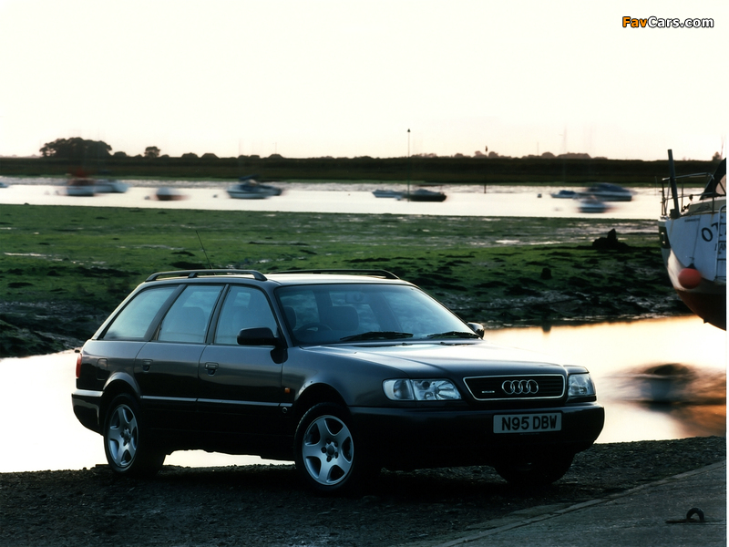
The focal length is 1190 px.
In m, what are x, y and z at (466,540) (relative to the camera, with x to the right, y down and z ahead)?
(0.54, 1.42, 6.39)

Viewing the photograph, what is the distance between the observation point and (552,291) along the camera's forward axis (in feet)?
145

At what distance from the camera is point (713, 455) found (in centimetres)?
1003

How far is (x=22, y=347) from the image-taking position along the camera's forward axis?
83.0ft

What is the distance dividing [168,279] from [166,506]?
230cm

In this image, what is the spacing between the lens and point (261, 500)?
27.0 ft

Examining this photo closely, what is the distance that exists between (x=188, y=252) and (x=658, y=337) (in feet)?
81.9

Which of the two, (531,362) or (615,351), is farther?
(615,351)

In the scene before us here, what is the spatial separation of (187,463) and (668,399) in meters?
9.81

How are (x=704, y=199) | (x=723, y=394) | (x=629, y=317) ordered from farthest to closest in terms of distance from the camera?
(x=629, y=317) > (x=704, y=199) > (x=723, y=394)

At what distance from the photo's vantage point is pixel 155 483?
934cm

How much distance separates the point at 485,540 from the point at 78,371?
16.5 ft

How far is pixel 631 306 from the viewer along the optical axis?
42594mm

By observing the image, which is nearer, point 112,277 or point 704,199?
point 704,199

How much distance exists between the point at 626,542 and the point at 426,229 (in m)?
69.2

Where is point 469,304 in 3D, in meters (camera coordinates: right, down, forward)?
(3.32, 0.96, 37.69)

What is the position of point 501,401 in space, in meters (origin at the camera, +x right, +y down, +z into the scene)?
(0.88, 0.82, 7.70)

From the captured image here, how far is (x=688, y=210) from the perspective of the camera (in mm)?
31125

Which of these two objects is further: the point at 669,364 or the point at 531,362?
the point at 669,364

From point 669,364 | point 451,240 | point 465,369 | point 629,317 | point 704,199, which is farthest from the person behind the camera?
point 451,240

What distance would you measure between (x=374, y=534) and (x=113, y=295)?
30.3 metres

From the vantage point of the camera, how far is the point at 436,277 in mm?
43844

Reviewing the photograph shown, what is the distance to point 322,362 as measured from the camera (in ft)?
26.1
